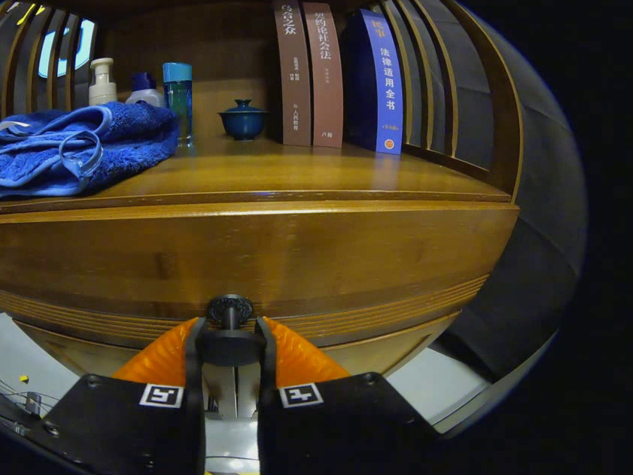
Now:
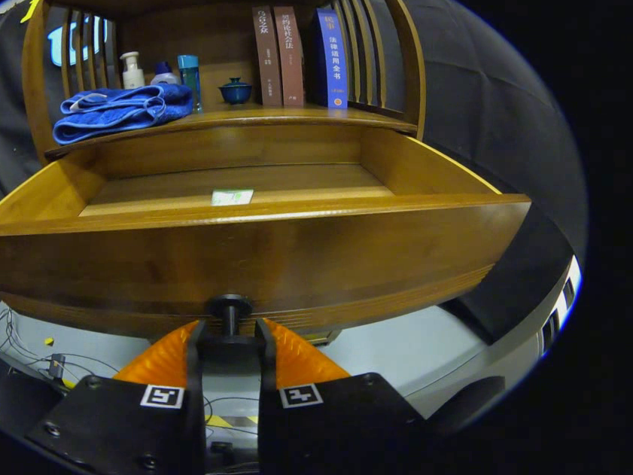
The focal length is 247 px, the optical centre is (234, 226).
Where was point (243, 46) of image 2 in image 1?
[259, 57]
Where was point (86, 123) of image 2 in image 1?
out of view
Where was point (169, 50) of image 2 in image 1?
[160, 60]
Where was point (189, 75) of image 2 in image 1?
[177, 92]
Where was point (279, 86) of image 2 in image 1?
[309, 116]
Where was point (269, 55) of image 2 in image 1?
[297, 67]
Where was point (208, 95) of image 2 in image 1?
[204, 123]
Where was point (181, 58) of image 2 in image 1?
[168, 66]
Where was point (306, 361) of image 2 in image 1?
on the gripper
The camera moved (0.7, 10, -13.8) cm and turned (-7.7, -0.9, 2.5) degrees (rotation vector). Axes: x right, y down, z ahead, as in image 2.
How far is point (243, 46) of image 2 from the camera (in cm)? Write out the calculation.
Match in image 1: (259, 57)
Lens distortion: too large to triangulate
Depth by eye ~ 43.5 cm
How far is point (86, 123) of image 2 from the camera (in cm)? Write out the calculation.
Match in image 1: out of view, so can't triangulate
Depth by eye ~ 24.7 cm
